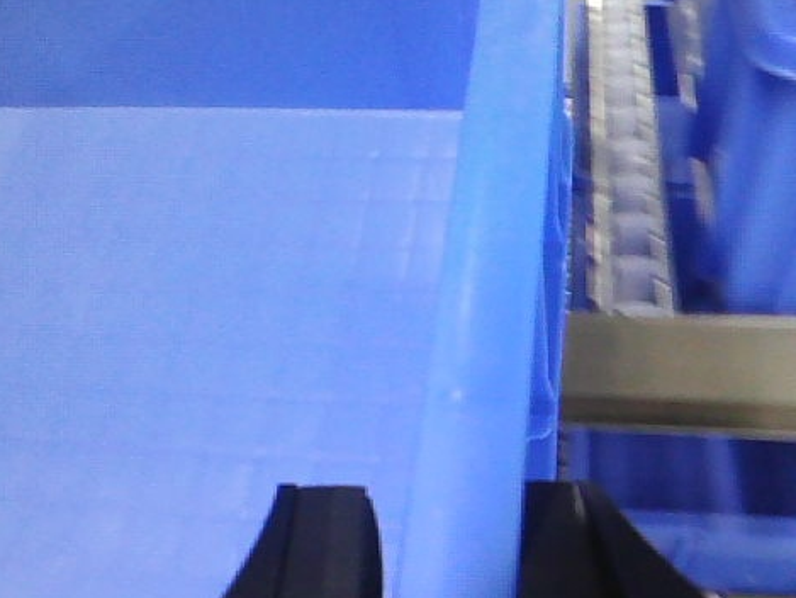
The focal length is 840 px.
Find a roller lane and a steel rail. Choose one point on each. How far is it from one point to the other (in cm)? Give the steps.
Roller lane: at (625, 152), depth ≈ 50.8 cm
Steel rail: at (771, 379), depth ≈ 42.0 cm
Difference in the image plane ≈ 13.9 cm
Depth difference = 50.8 − 42.0 = 8.8 cm
Straight-line distance = √(difference in the image plane² + depth difference²) = √(13.9² + 8.8²) = 16.5 cm
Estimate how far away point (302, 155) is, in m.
0.336
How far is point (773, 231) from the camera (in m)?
0.369
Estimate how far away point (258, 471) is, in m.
0.281
